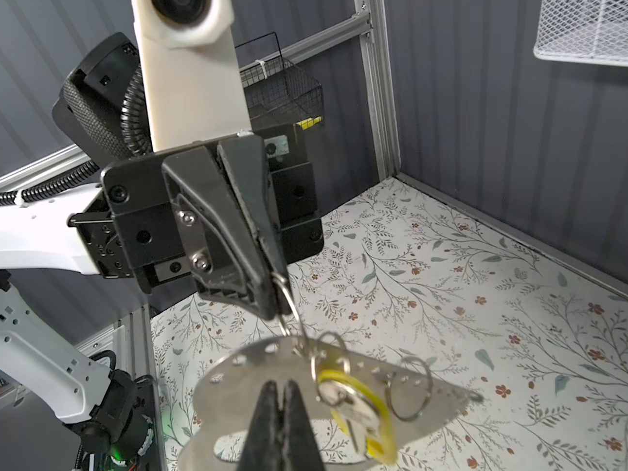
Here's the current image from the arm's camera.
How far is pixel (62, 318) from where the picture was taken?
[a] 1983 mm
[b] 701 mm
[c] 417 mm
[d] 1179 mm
[b]
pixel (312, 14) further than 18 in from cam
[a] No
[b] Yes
[b]
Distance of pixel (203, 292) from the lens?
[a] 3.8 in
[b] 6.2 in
[b]
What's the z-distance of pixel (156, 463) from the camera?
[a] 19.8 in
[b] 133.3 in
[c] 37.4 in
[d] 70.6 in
[a]
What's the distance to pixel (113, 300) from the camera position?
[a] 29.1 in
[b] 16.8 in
[a]
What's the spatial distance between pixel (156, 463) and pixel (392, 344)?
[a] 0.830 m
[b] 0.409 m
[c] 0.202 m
[b]
